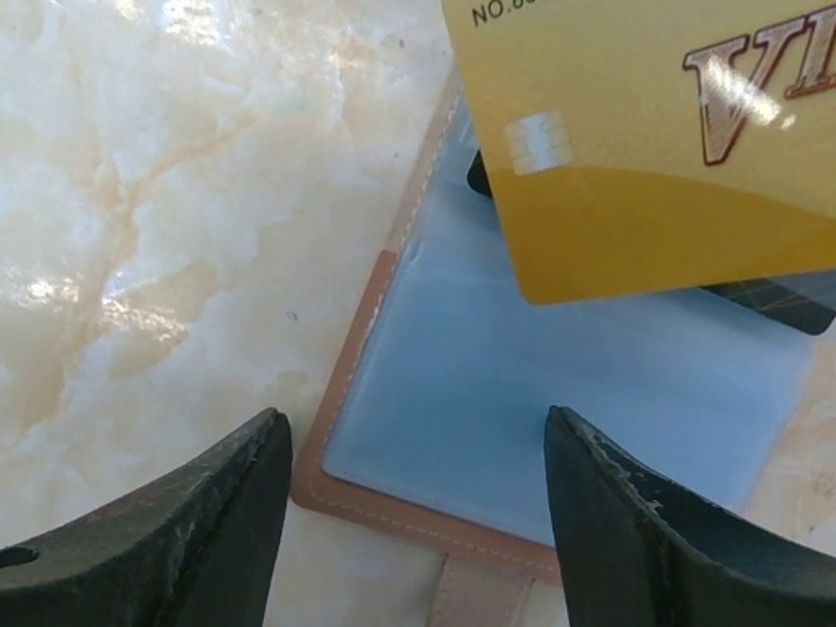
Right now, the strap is 48 millimetres from the gripper tips.
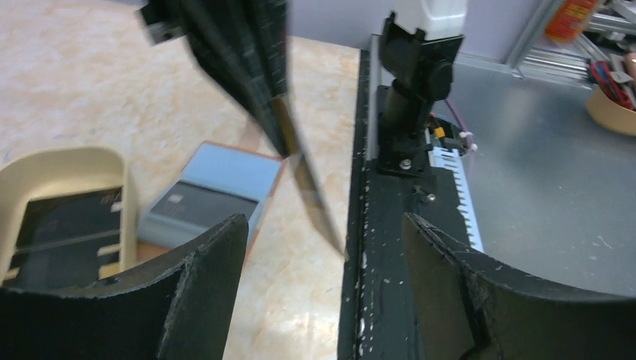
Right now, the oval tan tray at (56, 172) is 302 millimetres from the gripper tips.
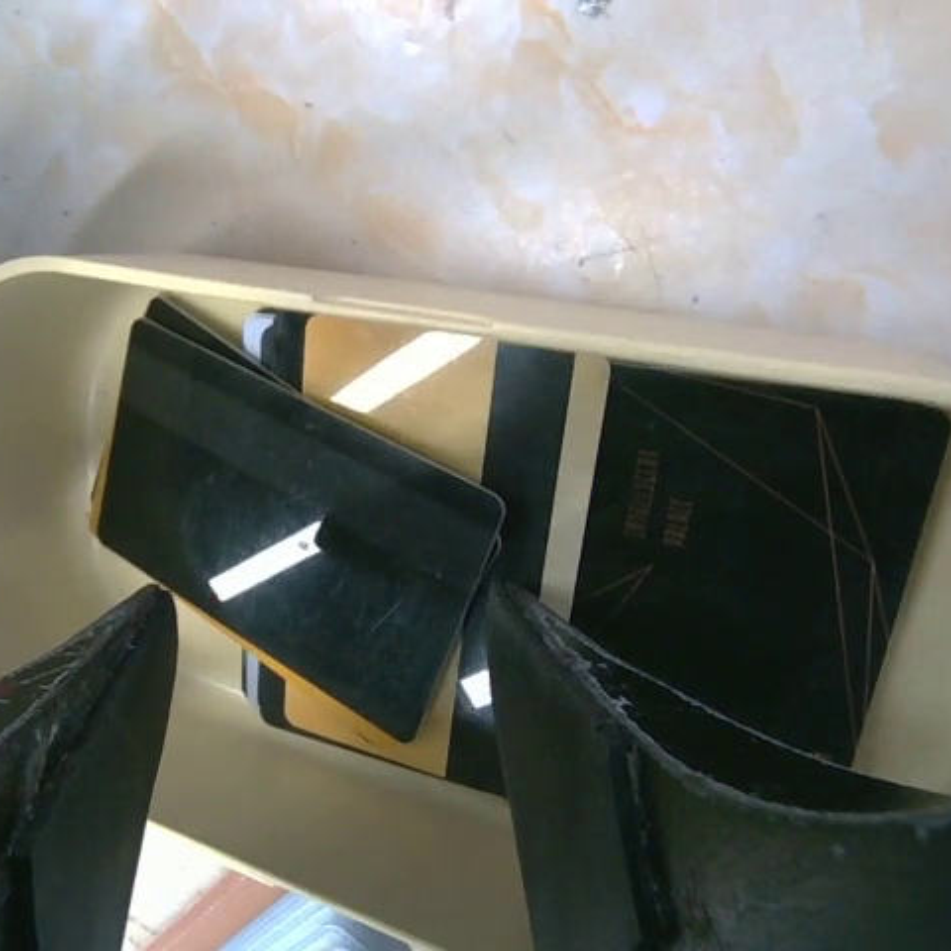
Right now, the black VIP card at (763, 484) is 72 millimetres from the gripper tips.
